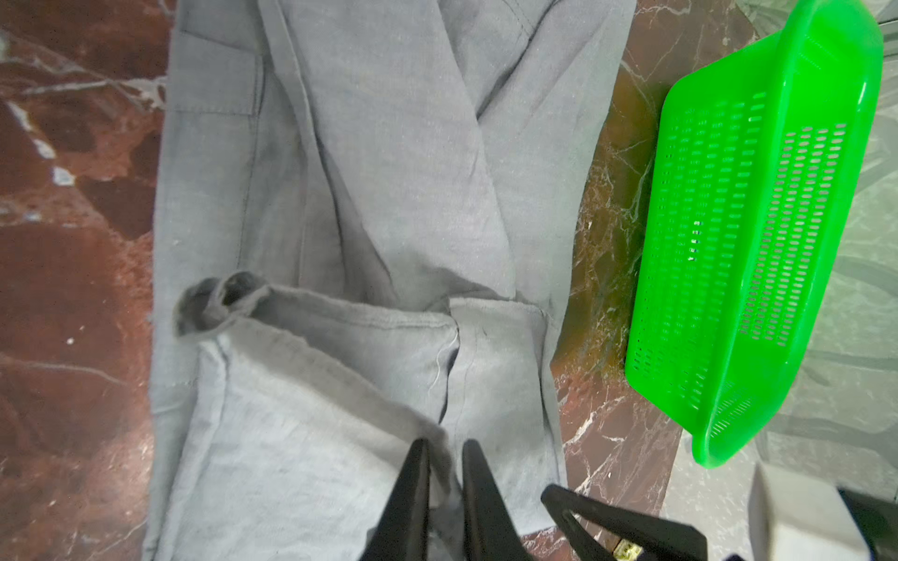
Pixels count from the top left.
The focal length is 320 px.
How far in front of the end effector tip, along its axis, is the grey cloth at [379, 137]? approx. 9.5 cm
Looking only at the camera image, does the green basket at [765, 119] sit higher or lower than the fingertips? higher
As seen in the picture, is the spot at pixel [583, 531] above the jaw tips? no
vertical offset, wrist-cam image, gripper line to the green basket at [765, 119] 8.3 cm up
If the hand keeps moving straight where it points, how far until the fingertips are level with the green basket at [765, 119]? approx. 17.4 cm
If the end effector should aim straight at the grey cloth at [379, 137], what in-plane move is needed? 2.9 cm left, 7.8 cm up
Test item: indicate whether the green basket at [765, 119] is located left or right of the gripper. right
